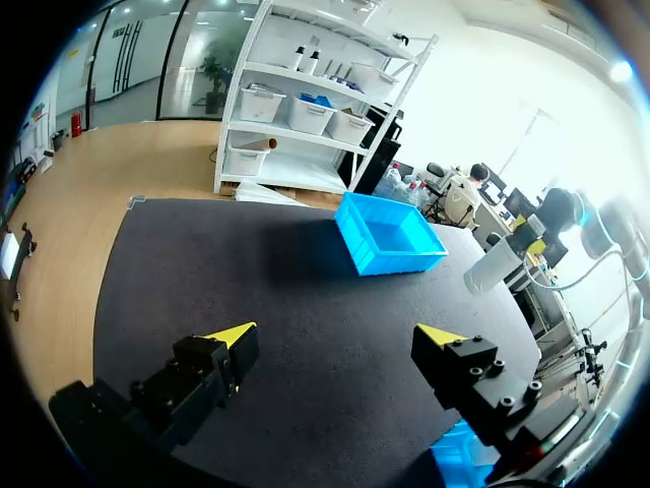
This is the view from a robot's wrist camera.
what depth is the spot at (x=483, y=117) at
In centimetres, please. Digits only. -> 185.4
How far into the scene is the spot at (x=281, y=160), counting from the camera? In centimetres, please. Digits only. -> 172.2
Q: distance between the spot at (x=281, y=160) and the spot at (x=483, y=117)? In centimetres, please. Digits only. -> 254.6
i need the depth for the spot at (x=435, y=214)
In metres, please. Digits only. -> 2.226
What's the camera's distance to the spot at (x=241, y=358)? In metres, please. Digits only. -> 0.087
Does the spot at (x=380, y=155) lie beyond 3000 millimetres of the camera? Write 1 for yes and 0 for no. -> 0
